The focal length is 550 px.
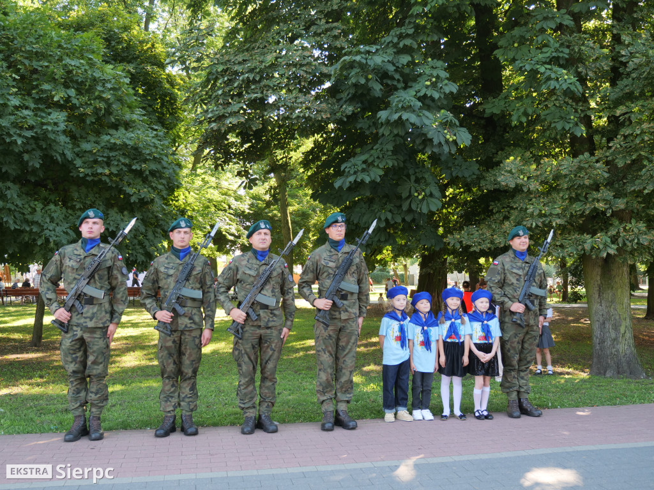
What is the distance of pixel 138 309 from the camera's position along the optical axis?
97.0ft

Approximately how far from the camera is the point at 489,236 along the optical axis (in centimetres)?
1056

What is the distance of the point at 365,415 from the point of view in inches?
281

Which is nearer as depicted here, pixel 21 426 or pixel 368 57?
pixel 21 426

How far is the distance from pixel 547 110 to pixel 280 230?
26.3 meters

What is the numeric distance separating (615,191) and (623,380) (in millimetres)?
3509

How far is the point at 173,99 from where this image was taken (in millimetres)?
14703

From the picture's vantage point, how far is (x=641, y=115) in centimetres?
927

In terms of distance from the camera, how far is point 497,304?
7227 mm

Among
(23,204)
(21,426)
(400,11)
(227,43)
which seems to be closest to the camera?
(21,426)

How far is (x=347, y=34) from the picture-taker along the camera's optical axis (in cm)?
1191

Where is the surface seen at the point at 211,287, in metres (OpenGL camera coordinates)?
(-1.34, -0.49, -6.35)

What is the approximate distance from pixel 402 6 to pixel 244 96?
377cm

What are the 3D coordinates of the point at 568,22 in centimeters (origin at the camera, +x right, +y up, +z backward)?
(424, 391, -962)

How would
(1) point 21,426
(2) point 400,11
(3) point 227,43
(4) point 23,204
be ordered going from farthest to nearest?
(3) point 227,43
(2) point 400,11
(4) point 23,204
(1) point 21,426

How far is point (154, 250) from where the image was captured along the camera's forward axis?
1138cm

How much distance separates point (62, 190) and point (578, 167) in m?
9.38

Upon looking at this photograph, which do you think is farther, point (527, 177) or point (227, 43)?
point (227, 43)

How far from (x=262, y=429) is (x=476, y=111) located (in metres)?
8.70

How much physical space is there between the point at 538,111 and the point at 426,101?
2.18 meters

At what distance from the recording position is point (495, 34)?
12.2 metres

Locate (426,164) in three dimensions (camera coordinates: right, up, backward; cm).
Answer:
(192, 155, -1052)
